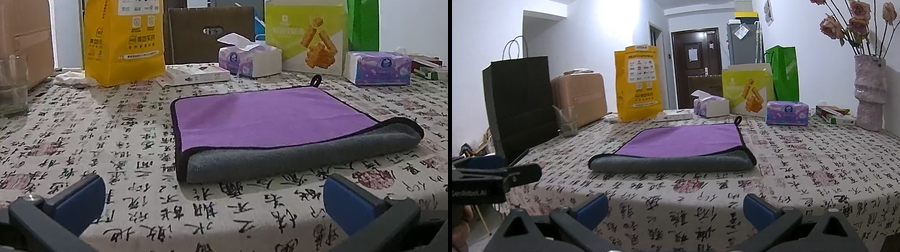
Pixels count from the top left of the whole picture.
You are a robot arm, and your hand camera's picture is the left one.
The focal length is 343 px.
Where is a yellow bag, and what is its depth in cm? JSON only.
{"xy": [126, 22], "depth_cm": 71.6}
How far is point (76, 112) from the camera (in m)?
0.552
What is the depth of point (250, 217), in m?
0.263
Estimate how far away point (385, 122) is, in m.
0.390
